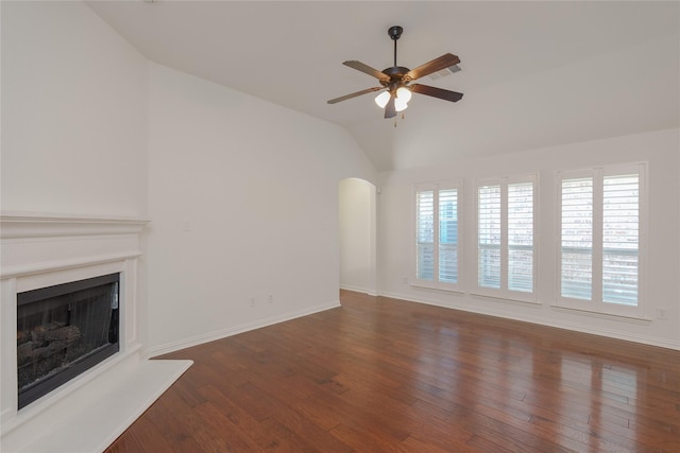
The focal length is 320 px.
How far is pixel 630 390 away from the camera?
269 centimetres

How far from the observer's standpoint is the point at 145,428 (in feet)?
7.25

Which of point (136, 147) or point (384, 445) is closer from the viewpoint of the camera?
point (384, 445)

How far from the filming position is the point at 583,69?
3.32 meters

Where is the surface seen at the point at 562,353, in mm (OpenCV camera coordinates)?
(2411, 1381, 3461)

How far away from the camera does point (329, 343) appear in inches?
150

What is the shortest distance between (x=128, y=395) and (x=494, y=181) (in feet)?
16.8

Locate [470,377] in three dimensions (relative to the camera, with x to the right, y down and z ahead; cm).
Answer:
(120, 139, 294)

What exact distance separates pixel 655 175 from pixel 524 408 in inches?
127

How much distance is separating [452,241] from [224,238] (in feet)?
11.8

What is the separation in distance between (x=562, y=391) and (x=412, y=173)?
4004 mm

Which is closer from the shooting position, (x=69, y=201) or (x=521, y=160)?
(x=69, y=201)

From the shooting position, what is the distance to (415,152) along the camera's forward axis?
216 inches

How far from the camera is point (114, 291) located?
2.89 metres

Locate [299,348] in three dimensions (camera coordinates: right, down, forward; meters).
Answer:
(-0.47, 1.39, 3.64)

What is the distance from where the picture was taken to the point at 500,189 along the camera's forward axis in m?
4.84

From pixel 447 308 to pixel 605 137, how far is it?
3209 mm

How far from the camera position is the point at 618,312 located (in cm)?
390

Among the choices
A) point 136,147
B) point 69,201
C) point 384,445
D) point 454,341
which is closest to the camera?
point 384,445

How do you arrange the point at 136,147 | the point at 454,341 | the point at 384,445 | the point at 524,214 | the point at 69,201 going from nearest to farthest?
the point at 384,445 < the point at 69,201 < the point at 136,147 < the point at 454,341 < the point at 524,214

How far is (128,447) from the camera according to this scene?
201 centimetres

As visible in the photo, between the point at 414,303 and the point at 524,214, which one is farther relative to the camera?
the point at 414,303

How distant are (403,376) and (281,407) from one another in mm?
1152
